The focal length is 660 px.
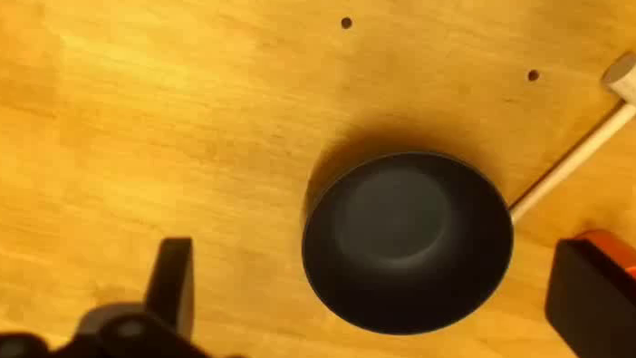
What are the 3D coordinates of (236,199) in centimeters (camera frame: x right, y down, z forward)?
(-7.6, 1.9, 61.0)

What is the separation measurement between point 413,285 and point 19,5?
0.425 metres

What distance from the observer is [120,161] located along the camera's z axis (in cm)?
59.3

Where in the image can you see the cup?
(617, 249)

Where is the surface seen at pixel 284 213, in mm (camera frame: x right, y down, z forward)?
(-31, 32, 616)

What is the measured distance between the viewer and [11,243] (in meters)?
0.626

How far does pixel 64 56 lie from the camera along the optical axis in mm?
554

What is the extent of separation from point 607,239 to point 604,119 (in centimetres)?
10.7

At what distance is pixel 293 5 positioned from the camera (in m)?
0.542

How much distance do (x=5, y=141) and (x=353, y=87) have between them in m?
0.318

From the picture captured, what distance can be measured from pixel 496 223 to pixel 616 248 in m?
0.106

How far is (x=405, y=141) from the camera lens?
1.935ft

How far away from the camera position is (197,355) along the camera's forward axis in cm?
10.3

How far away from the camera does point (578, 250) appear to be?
0.506ft

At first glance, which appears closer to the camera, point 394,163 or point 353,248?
point 394,163

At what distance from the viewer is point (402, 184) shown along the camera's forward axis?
1.965ft

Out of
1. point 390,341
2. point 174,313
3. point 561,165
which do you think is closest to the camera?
point 174,313

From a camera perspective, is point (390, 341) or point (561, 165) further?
point (390, 341)
